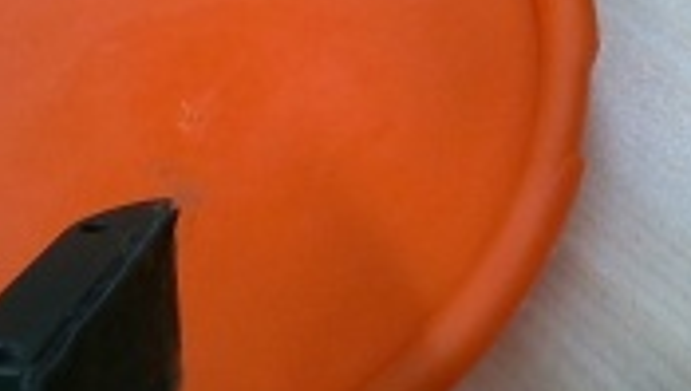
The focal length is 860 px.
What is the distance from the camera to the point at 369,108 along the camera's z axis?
0.500ft

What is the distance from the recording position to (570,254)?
138mm

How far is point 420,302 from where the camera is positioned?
0.14 m

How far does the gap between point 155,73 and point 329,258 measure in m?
0.05

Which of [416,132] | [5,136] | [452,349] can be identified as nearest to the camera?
[452,349]

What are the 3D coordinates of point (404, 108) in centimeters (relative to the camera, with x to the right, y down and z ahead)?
(1.1, -1.5, 15.0)

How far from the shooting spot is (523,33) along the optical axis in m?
0.14

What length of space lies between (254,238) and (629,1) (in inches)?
3.10

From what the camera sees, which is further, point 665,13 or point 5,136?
point 5,136

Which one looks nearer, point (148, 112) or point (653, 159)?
point (653, 159)

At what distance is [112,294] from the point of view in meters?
0.08

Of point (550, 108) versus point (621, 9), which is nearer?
point (550, 108)

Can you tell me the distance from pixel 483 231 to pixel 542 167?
15 millimetres

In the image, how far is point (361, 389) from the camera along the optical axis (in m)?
0.12

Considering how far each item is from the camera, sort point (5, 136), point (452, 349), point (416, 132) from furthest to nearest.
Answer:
point (5, 136) → point (416, 132) → point (452, 349)

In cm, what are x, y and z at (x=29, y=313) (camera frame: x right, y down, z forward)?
(-2.6, 1.0, 7.2)

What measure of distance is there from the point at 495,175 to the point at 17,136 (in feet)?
0.31

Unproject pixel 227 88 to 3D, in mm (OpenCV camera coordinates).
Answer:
(-22, -20, 164)

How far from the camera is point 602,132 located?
0.470ft

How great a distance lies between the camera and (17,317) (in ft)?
0.24

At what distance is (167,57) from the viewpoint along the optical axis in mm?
169

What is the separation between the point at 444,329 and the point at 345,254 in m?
0.03
